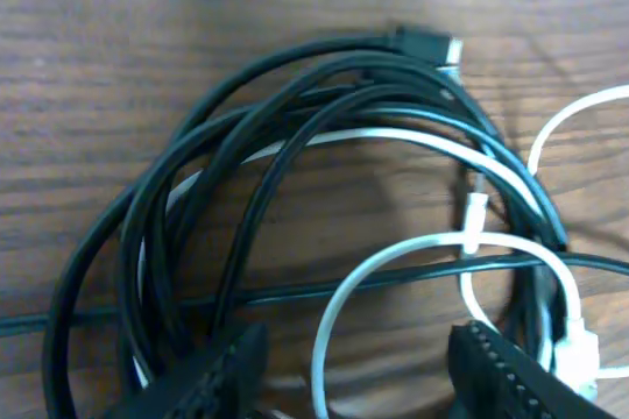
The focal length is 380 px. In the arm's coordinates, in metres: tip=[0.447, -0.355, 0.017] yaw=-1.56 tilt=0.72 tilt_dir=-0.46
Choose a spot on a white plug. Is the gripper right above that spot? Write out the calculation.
White plug: pixel (577, 348)
Spot straight below the gripper: (330, 332)
Error right in the image ≈ 0.083 m
Error up in the image ≈ -0.007 m
Image right, in the arm's axes = (cos(yaw), sin(yaw)) = (cos(-1.56), sin(-1.56)) = (0.011, -1.000)
Image up, in the arm's axes = (-sin(yaw), cos(yaw)) = (1.000, 0.011)
Move = error right × image right + error up × image up = 0.083 × (0.011, -1.000) + (-0.007) × (1.000, 0.011) = (-0.006, -0.083) m
Goal = tip + move = (0.447, -0.355) + (-0.006, -0.083) = (0.441, -0.438) m
Distance to move = √((-0.006)² + (-0.083)²) = 0.083 m
Lined up (within 0.02 m)? 0.083 ≥ 0.02, so no
